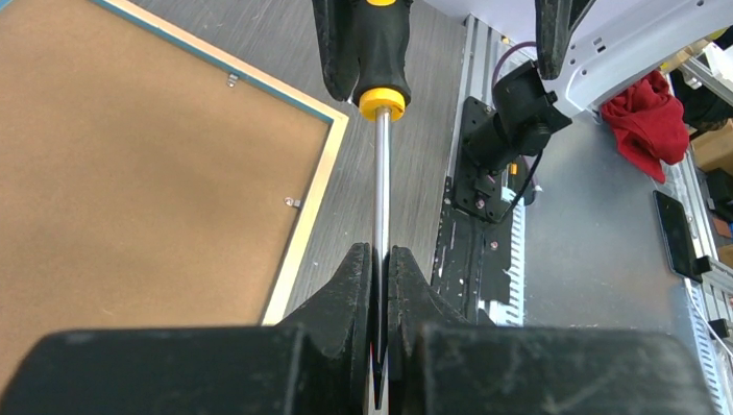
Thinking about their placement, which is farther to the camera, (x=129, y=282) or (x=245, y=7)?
(x=245, y=7)

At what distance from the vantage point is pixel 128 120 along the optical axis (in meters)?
0.407

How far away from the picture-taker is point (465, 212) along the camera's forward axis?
0.558m

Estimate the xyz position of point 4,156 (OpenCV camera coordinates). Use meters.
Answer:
(-0.275, -0.039, 0.350)

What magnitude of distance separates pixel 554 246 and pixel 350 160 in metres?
0.309

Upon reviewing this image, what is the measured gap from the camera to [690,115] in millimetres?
1342

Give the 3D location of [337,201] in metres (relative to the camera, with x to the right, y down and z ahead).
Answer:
(-0.030, -0.006, 0.481)

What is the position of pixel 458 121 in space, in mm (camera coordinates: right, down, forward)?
(131, -123, 635)

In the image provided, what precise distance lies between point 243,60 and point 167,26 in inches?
3.22

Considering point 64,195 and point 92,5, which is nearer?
point 64,195

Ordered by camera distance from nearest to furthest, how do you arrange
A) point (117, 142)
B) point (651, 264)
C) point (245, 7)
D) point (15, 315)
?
point (15, 315), point (117, 142), point (245, 7), point (651, 264)

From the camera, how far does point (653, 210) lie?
77.0cm

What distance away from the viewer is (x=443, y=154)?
590 mm

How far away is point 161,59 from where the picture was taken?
449mm

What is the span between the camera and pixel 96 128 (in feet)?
1.281

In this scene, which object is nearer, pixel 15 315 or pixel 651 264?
pixel 15 315

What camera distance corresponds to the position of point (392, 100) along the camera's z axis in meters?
0.158

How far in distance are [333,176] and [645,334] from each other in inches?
18.25

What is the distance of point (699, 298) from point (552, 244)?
0.314 meters

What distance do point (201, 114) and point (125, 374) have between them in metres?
0.447

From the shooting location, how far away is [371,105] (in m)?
0.160

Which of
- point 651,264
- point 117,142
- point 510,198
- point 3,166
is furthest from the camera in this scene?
point 651,264

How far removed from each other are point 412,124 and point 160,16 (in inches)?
12.38
